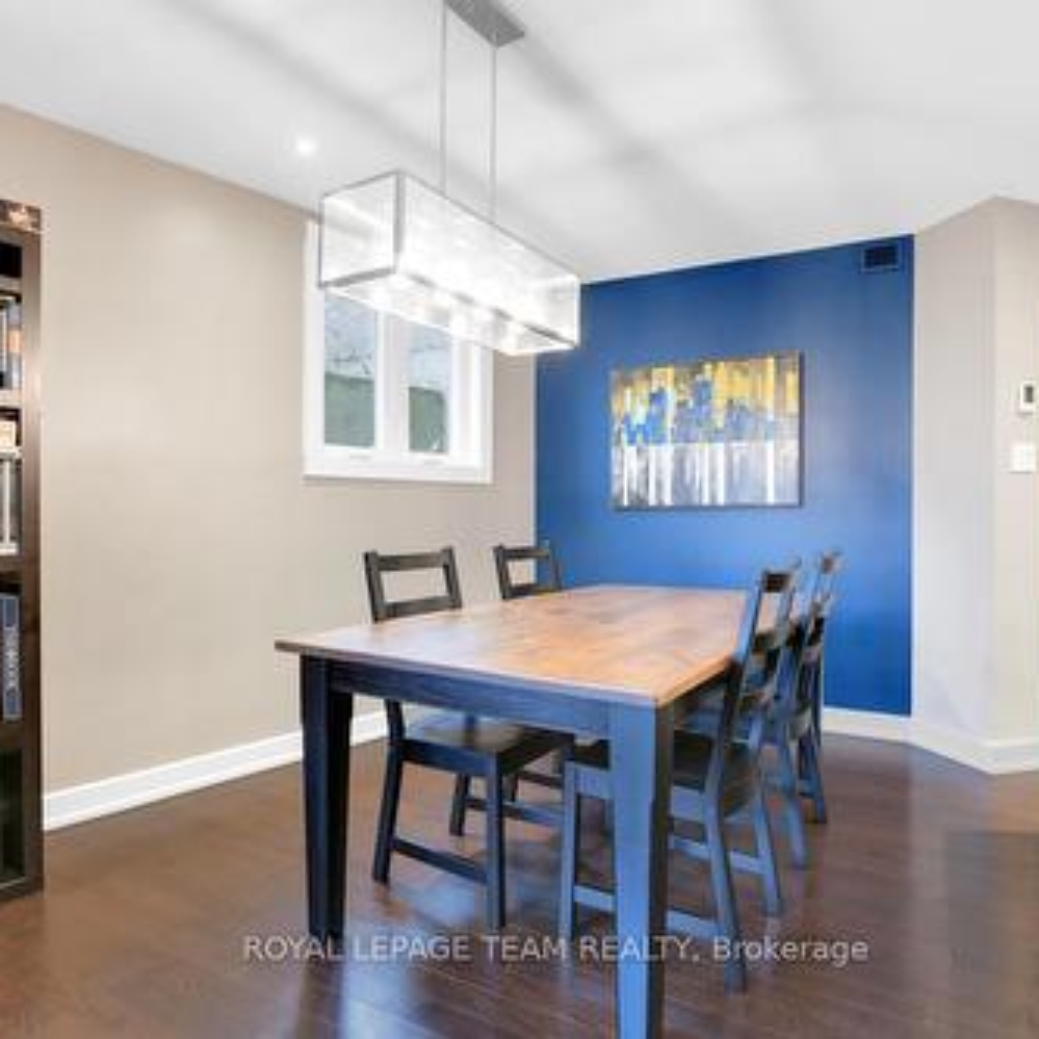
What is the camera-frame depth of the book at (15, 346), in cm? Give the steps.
Edges: (15, 302), (14, 388)
True size across the line of sight ≈ 25.1 cm
Size in pixels = sqrt((15 - 14)^2 + (388 - 302)^2) = 86 px
Focal length ≈ 780 px
Distance from the camera = focal length * true size / size in pixels = 780 * 25.1 / 86 = 227.7 cm
